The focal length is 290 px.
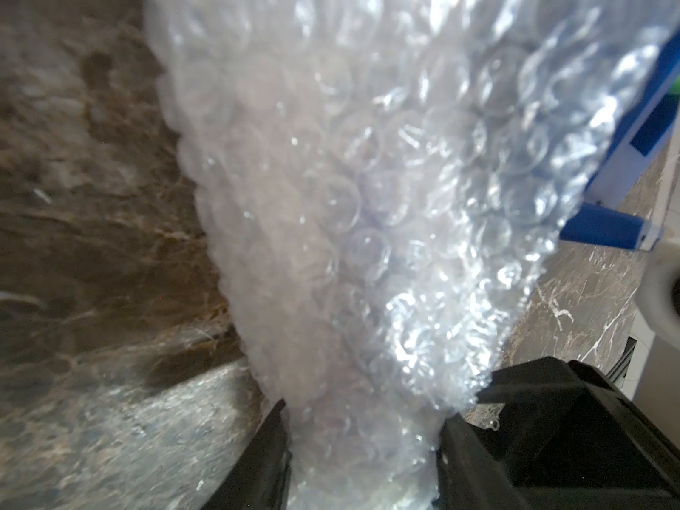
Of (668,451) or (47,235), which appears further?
(668,451)

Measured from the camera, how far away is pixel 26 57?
0.067 m

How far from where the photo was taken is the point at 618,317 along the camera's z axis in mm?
383

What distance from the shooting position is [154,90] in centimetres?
7.8

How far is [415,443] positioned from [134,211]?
3.89 inches

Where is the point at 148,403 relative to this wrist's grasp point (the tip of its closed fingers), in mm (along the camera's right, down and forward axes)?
(-70, -5, 3)

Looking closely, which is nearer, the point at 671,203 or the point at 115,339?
the point at 115,339

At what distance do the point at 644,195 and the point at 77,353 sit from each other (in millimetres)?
490

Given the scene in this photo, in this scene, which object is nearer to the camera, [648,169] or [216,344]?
[216,344]

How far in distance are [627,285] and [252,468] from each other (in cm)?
51.8

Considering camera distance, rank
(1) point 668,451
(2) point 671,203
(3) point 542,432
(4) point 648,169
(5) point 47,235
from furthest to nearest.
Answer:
(2) point 671,203
(4) point 648,169
(3) point 542,432
(1) point 668,451
(5) point 47,235

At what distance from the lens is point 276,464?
0.075 meters

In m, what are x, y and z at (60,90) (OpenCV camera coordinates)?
(-0.064, -0.036, 0.071)

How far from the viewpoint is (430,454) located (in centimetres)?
8.1

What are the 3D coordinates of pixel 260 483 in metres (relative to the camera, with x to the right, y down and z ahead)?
(-0.018, 0.049, 0.067)

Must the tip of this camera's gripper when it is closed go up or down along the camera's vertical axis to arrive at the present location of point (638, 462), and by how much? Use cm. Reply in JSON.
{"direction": "down", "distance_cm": 2.0}

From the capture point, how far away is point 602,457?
10.8 centimetres

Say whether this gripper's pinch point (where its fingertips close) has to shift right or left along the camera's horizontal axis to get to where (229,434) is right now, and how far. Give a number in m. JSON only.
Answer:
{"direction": "left", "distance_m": 0.051}

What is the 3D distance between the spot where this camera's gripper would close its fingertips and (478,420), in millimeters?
185

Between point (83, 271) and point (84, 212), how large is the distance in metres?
0.015

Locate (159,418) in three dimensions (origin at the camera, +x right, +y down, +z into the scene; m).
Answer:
(-0.060, 0.052, 0.102)

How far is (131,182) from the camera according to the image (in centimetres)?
8.1

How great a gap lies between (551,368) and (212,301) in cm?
15.2

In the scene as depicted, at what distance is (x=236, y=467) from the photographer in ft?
0.227

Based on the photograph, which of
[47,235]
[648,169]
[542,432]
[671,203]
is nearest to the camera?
[47,235]

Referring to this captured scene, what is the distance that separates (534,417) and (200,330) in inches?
5.82

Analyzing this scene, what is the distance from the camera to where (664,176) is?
324mm
